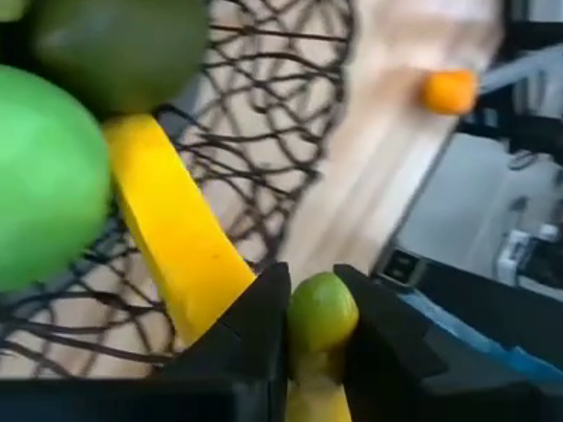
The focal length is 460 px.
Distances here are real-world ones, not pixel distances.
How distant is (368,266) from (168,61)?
451 mm

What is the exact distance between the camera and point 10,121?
0.15 meters

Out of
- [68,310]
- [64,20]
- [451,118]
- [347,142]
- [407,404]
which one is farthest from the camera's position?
[451,118]

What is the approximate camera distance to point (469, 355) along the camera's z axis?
65 millimetres

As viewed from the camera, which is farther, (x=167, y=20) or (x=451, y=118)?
(x=451, y=118)

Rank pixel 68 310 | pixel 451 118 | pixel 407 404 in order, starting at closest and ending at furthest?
pixel 407 404, pixel 68 310, pixel 451 118

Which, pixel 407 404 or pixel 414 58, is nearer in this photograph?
pixel 407 404

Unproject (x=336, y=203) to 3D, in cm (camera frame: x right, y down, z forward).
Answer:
(5.7, -0.8, 48.7)

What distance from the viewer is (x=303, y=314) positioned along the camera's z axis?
8.3 centimetres

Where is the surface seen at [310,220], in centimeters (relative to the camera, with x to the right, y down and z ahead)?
(2.9, 1.0, 45.9)

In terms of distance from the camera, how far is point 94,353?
0.31 m

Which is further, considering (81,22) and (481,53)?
(481,53)

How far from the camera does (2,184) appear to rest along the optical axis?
149mm

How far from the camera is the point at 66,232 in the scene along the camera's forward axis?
0.17 meters

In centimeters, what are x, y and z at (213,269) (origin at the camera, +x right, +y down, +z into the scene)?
(-2.3, 2.0, 15.9)

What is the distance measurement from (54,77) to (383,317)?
0.16 m

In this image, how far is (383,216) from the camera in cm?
58.1

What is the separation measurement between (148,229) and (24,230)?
0.137 ft

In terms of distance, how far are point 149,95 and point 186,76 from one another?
0.79 inches

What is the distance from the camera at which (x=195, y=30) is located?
200mm

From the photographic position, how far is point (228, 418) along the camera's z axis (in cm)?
3.5

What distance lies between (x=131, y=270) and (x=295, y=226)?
177mm

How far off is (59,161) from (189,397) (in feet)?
0.50
